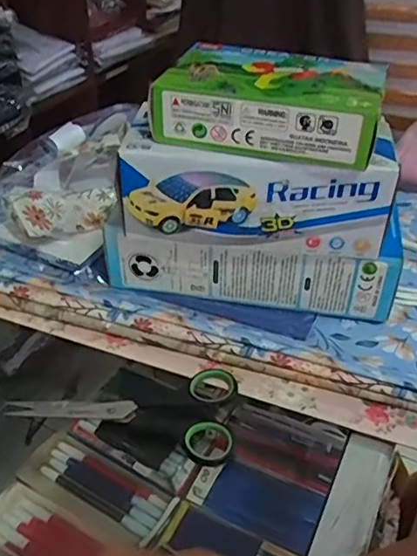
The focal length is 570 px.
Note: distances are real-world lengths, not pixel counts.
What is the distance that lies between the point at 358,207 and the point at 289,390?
0.140 meters

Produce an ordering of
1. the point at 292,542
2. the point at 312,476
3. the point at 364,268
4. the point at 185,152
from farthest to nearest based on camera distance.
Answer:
the point at 312,476 > the point at 292,542 > the point at 364,268 > the point at 185,152

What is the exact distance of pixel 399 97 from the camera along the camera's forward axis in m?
0.783

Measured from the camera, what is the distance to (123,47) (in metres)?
1.355

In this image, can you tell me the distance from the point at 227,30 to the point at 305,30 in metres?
0.085

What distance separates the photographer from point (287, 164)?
0.380 metres

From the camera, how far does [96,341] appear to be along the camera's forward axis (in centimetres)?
44.6

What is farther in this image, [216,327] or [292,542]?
[292,542]

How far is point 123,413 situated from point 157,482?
21.1cm

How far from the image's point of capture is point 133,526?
563 mm

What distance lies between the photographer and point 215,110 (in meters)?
0.368

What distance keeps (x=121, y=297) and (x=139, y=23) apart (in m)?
1.171

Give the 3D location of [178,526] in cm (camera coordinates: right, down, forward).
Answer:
(-2.9, 23.8, 54.2)

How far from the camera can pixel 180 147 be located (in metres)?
0.388

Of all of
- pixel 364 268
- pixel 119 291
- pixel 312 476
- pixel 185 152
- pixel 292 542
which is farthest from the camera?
pixel 312 476

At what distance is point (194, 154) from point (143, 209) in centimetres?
5.8

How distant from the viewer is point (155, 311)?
0.453 m

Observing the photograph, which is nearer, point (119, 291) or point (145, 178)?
point (145, 178)

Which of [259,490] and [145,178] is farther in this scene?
[259,490]

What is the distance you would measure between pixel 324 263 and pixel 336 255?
14mm

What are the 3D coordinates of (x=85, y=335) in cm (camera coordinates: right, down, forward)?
(-9.9, 4.6, 45.3)

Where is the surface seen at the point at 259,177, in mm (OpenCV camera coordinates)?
(35, -69, 388)

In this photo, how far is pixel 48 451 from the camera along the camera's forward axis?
62.2 centimetres
